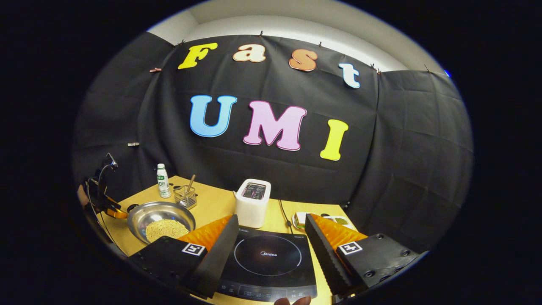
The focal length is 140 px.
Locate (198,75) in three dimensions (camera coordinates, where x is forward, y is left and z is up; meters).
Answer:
(0.695, 0.502, 0.634)

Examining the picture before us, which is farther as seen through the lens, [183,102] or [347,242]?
[183,102]

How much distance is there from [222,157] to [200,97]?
1.595 ft

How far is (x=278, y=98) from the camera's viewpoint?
31.25 inches

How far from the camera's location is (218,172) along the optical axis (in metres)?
0.876

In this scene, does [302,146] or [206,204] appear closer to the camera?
[206,204]

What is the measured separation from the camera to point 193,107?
0.748 m

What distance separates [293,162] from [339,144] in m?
0.359

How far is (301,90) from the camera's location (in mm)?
790

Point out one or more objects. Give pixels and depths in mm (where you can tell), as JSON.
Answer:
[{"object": "cooktop", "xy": [267, 258], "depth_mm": 284}, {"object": "pot", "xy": [148, 214]}]

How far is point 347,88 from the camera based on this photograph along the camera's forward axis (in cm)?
79.2

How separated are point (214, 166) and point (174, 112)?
51.1cm

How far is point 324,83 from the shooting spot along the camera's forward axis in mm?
785

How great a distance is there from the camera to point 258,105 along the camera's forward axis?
79.4 centimetres

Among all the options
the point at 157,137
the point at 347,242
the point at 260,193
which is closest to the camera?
the point at 347,242

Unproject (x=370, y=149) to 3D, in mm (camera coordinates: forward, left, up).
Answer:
(878, -795, 60)

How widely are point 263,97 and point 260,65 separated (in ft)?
0.972

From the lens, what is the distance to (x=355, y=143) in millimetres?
861
